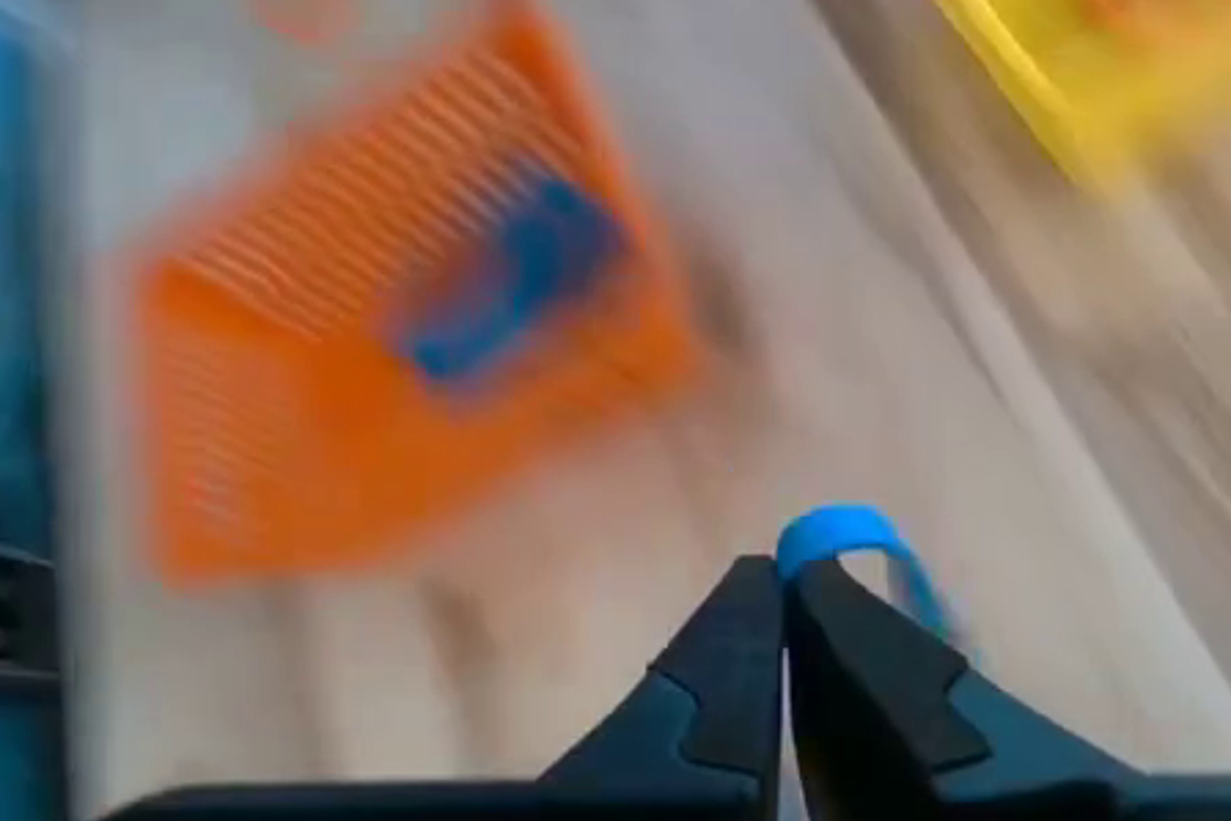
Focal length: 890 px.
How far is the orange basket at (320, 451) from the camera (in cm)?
26.6
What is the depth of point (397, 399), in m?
0.283
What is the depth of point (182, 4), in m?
0.408
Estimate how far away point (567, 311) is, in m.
0.266
